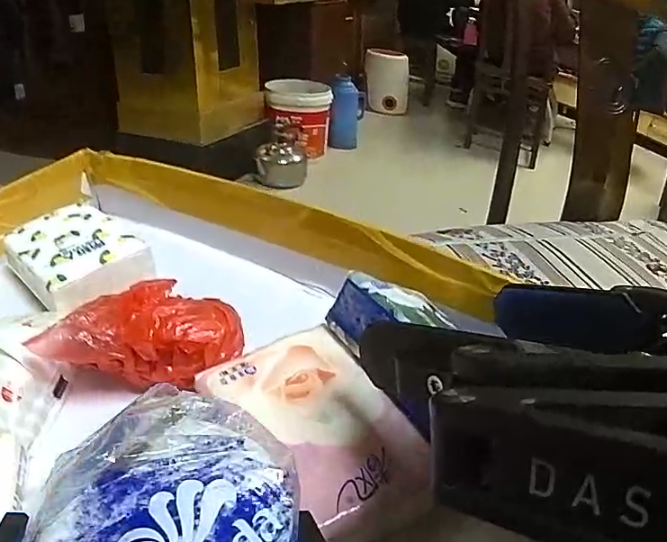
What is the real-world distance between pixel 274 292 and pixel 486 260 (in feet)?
1.362

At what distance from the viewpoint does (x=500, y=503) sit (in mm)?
95

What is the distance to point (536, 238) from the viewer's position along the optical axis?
2.249 ft

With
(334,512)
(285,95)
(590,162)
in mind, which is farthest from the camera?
(285,95)

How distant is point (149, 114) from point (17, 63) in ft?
3.812

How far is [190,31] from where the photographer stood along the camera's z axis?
1736 mm

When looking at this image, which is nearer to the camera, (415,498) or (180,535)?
(180,535)

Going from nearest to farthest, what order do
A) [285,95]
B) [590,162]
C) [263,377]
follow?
[263,377], [590,162], [285,95]

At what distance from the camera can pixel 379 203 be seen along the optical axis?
6.949 ft

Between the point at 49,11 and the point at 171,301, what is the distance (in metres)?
3.134

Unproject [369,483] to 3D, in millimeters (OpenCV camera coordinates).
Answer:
(12, 57, 145)

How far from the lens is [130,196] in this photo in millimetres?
292

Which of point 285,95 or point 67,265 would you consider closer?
point 67,265

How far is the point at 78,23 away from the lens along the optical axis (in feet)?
8.962

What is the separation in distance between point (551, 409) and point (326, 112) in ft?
7.617

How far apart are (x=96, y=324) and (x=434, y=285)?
13.4cm

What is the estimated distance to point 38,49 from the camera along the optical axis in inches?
98.89

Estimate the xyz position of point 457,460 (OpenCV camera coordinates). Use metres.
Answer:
(0.026, 0.035, 0.103)

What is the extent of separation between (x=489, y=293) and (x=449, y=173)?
7.755ft

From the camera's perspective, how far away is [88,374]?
19.2 cm

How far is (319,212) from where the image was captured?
24.6cm

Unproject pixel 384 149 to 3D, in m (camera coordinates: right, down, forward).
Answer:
(0.267, -0.578, 2.633)

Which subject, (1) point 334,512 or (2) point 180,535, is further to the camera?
(1) point 334,512
